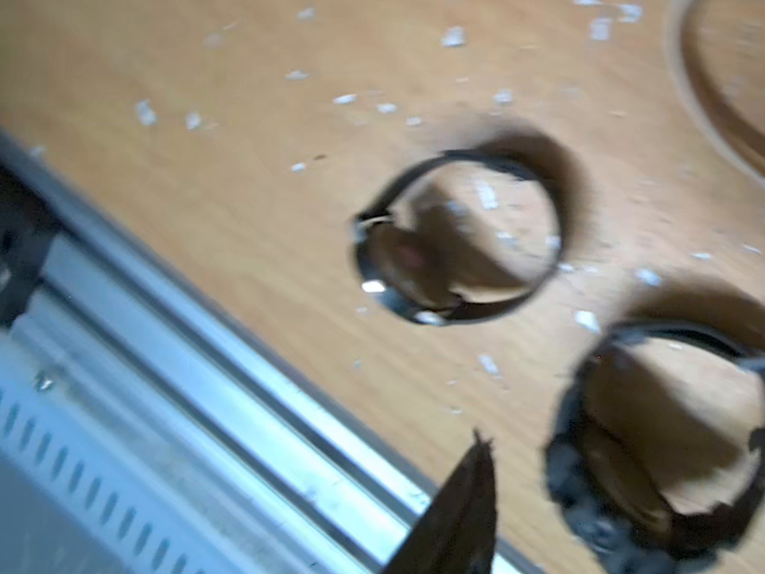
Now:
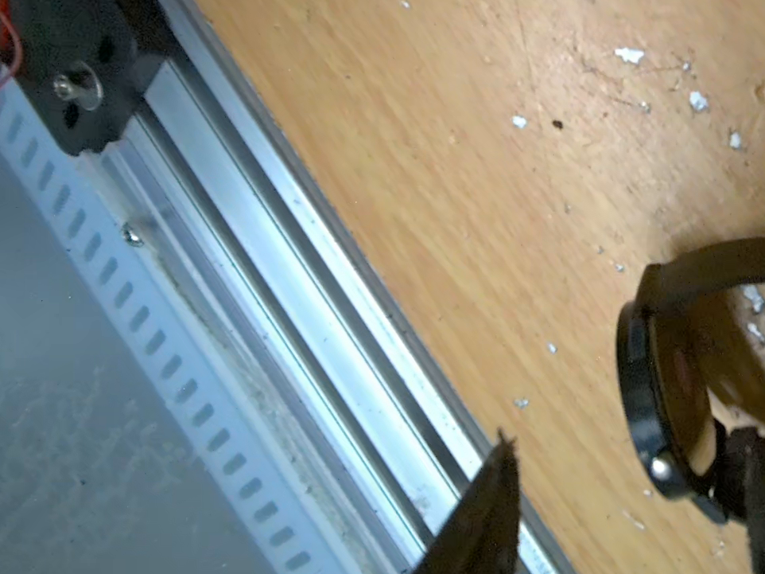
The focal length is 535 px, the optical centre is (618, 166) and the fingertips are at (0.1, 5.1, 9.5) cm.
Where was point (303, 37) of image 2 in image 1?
[152, 176]
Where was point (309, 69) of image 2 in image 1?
[162, 195]
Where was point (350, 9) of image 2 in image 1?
[179, 143]
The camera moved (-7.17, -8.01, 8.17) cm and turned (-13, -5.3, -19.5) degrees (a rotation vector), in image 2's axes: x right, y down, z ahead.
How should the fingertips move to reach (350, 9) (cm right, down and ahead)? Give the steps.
Same point in image 1: (179, 143)
Lens distortion: small
Corrected for the turn = (179, 143) rotated by (13, 5.3, 19.5) degrees = (283, -114)
Parallax in y = -114 − 9 = -123 px
Pixels from centre = -114 − 166 = -280 px
Depth = (focal length × move down − pixels from centre × move ahead) / parallax = (535 × (-8.01) − (-280) × 8.17) / (-123) = (-4285.35 − (-2287.6)) / (-123) = -1997.75 / (-123) = 16.2 cm
Right of the camera ≈ -8.1 cm
Down from the camera ≈ -4.5 cm
Offset = (right, down, depth) − fingertips = (-8.1, -4.5, 16.2) − (0.1, 5.1, 9.5) = (-8.2, -9.6, 6.7) cm
Between the fingers? no
